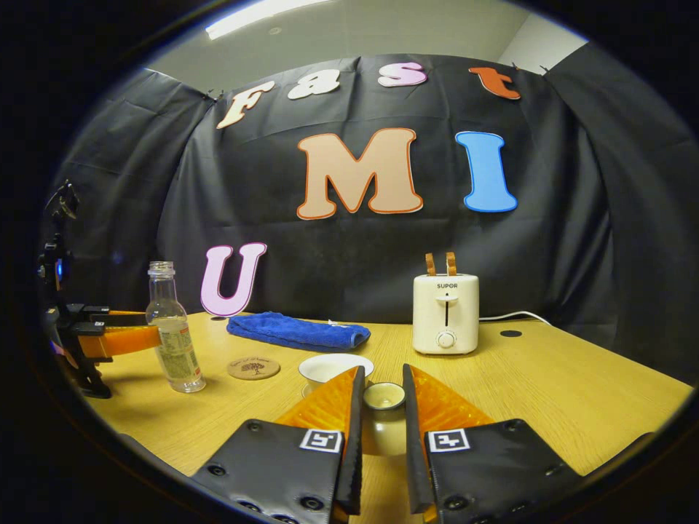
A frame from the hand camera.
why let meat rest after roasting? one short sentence Resting helps the meat keep more of its juices when it's cut.
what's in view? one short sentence A toaster, a clear bottle, a blue cloth, a round coaster, a white bowl, a small cup, wall letters and gripper parts.
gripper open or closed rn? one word Open
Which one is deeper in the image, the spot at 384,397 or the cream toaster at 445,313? cream toaster
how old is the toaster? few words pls Can't tell from the photo
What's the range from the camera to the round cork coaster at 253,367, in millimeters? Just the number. 343
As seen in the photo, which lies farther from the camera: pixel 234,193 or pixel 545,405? pixel 234,193
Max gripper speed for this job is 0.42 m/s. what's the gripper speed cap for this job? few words 0.42 m/s max
